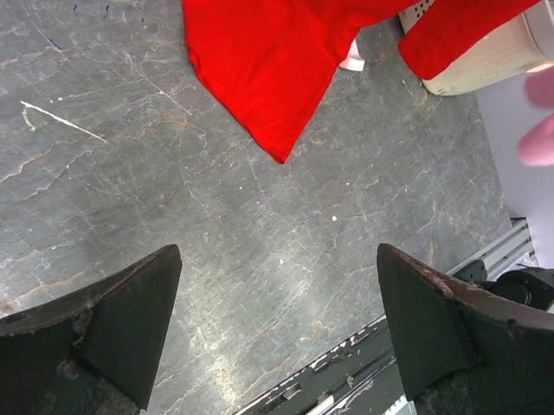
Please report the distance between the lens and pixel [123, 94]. 32.0 cm
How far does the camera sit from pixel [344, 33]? 44.2 cm
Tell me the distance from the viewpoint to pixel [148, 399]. 11.3 cm
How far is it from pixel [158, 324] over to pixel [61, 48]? 29.6 cm
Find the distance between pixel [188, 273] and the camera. 33.1 cm
